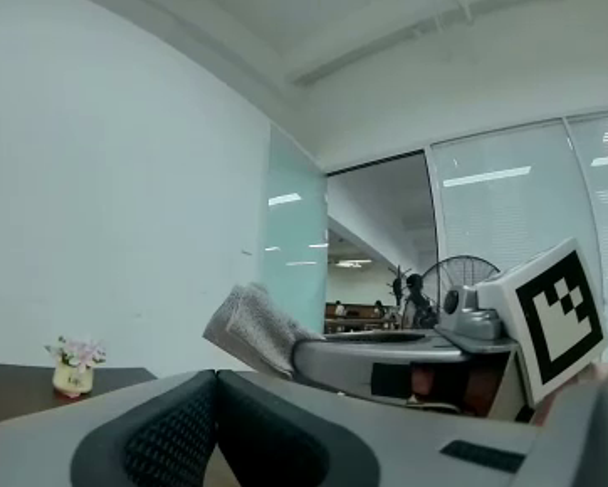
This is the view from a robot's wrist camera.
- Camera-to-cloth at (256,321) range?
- roughly 0.16 metres
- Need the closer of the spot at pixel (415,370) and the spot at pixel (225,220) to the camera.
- the spot at pixel (415,370)
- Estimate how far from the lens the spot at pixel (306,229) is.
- roughly 2.27 metres
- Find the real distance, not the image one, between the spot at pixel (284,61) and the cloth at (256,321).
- roughly 3.44 metres
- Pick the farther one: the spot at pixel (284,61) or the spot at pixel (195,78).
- the spot at pixel (284,61)
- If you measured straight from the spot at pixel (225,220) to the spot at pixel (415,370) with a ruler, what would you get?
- roughly 1.47 metres
